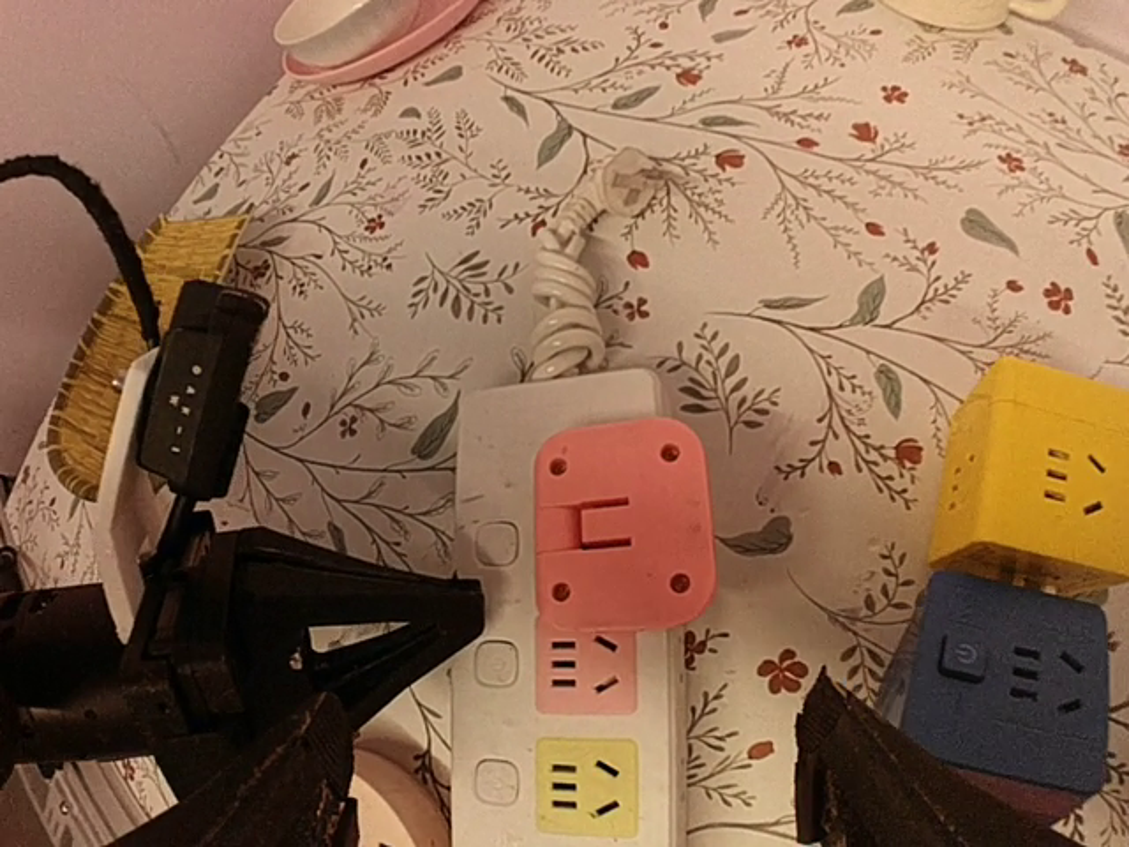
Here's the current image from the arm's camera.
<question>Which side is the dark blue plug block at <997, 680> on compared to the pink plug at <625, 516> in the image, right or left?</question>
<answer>Right</answer>
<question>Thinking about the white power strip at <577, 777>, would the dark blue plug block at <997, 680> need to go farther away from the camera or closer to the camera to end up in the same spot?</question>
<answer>Farther</answer>
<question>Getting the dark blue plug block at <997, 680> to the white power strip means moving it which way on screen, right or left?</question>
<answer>Left</answer>
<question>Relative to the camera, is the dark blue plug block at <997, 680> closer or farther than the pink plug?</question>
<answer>Closer</answer>
